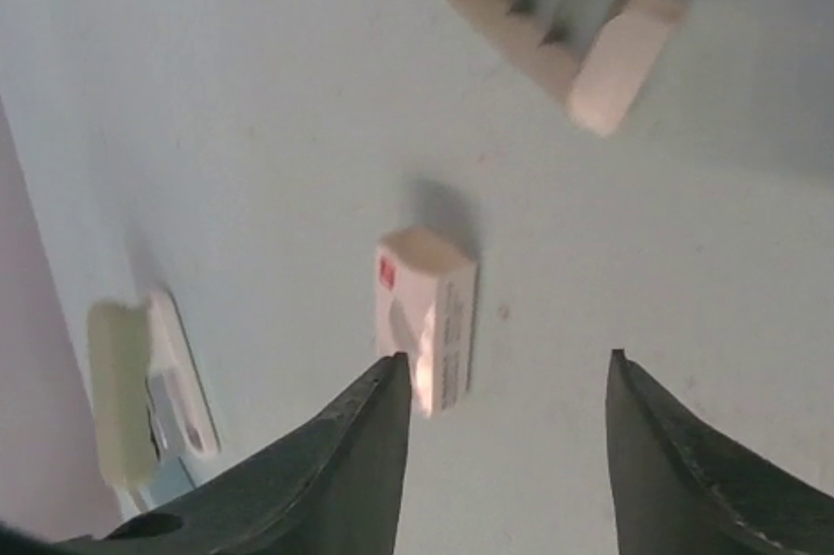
Operator: does the gripper need to shift right to line up with the small white box seen at <426, 274>
True or false?
Robot: false
Operator: how far till the fingertips are even with the small white box seen at <426, 274>
Robot: about 6.4 centimeters
